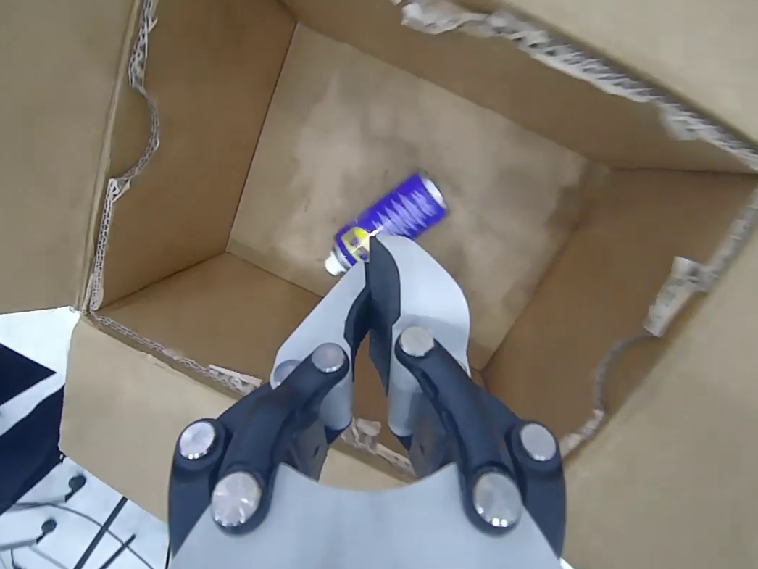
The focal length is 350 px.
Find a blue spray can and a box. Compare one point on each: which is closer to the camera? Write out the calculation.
Blue spray can: at (414, 205), depth ~ 27.5 cm
Box: at (176, 83), depth ~ 19.8 cm
Depths: 19.8 < 27.5
Closer: box
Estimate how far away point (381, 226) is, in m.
0.28
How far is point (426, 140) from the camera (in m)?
0.31
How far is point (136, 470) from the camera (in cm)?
22.8
